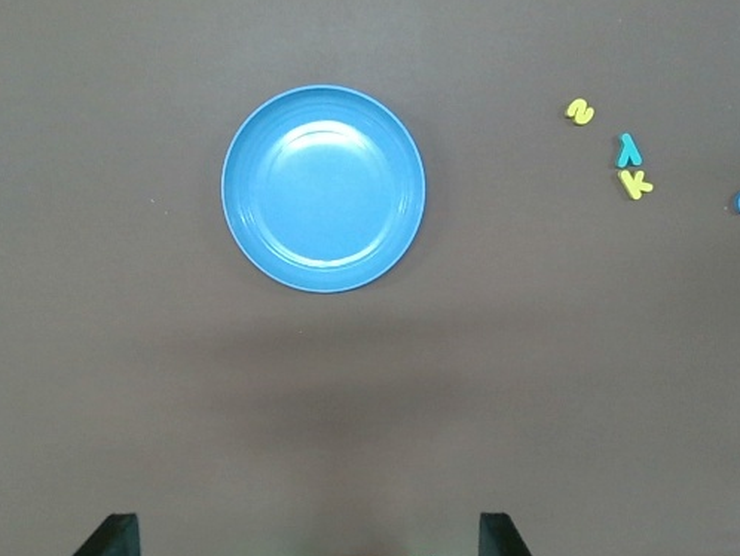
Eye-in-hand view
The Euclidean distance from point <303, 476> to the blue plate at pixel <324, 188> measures 32.3 cm.
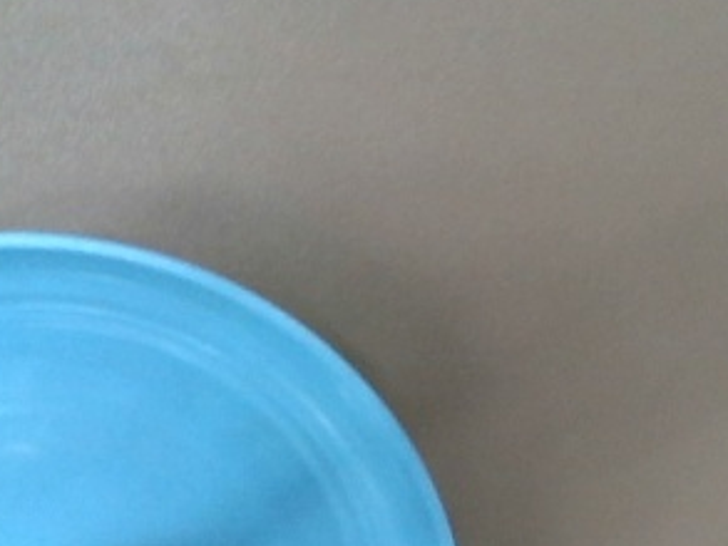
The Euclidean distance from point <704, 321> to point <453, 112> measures 8.6 cm.
